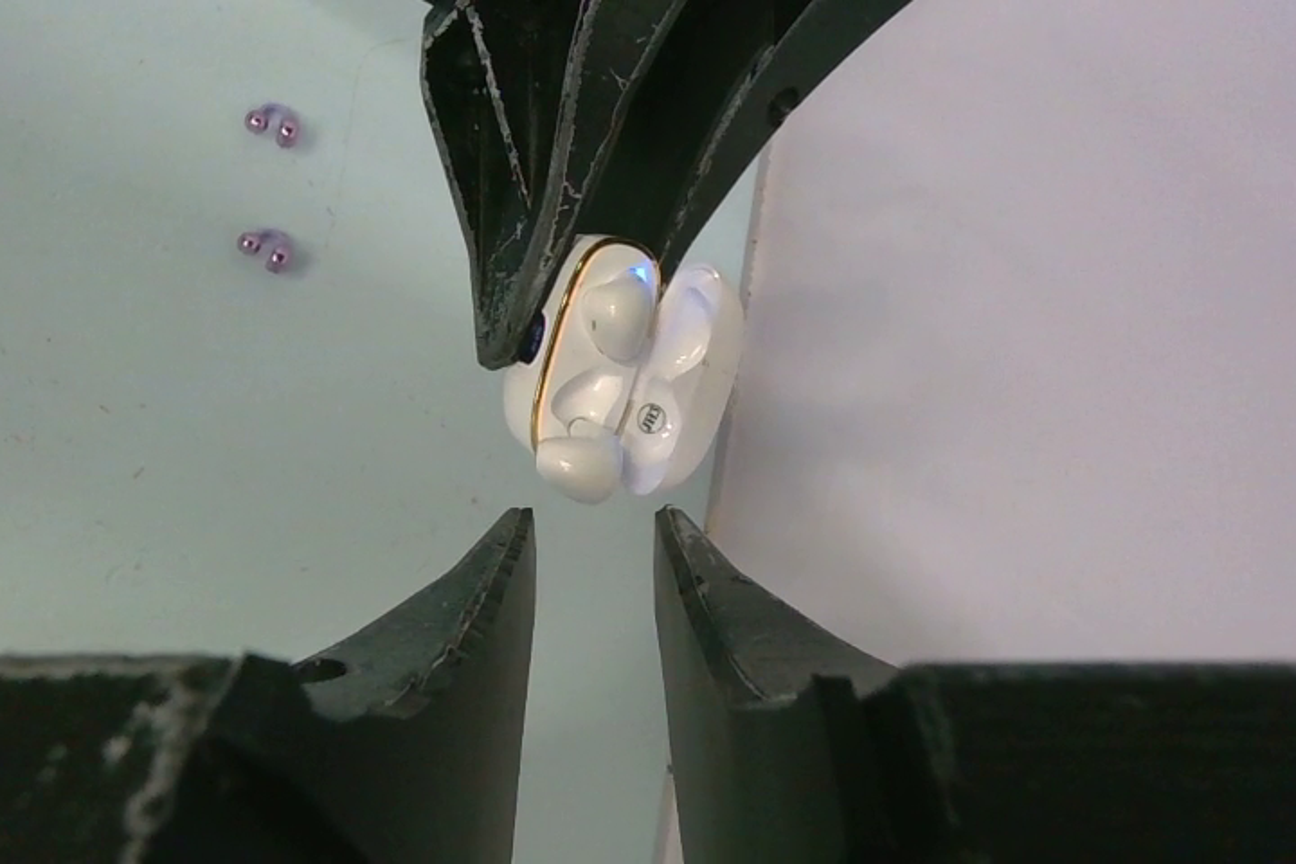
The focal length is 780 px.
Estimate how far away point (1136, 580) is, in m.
0.488
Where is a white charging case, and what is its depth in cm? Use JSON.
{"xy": [620, 391], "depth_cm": 16.9}
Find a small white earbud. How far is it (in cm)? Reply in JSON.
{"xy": [614, 305], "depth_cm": 16.3}
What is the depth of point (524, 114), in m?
0.175
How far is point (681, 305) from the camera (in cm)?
17.2
